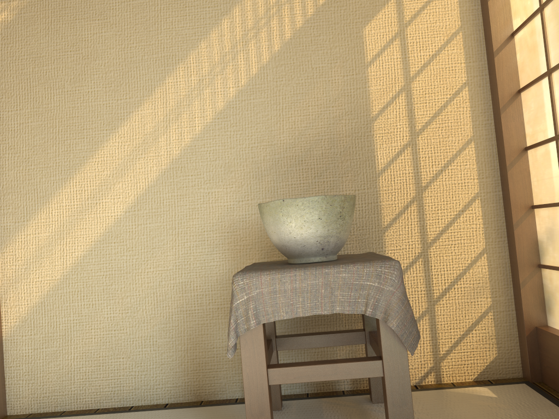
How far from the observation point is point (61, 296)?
2.22 metres

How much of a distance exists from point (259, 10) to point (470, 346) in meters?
1.78

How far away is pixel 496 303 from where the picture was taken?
212 centimetres

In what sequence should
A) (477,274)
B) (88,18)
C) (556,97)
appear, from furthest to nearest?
(88,18) > (477,274) > (556,97)

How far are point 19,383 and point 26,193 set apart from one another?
2.85 ft

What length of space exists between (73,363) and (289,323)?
1003 mm

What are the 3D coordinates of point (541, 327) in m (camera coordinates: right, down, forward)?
(1.08, 0.49, 2.00)

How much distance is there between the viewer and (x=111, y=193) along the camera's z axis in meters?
2.23

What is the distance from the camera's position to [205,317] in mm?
2183

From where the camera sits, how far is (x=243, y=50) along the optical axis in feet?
7.31

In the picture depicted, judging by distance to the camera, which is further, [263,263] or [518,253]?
[518,253]

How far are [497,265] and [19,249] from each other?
2164mm

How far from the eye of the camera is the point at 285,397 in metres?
2.11

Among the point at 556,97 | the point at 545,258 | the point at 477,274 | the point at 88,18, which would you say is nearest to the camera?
the point at 556,97

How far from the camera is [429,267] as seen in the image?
2.14 m

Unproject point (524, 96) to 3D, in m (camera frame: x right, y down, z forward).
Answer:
(1.03, -0.48, 2.04)

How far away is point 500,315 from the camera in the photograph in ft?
6.94

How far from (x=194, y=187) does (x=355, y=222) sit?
0.75 metres

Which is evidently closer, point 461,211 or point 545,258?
point 545,258

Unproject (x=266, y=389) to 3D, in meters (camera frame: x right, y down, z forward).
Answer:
(-0.04, 0.56, 1.51)

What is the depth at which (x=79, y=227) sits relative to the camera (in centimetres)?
223

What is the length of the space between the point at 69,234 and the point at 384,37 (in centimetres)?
170
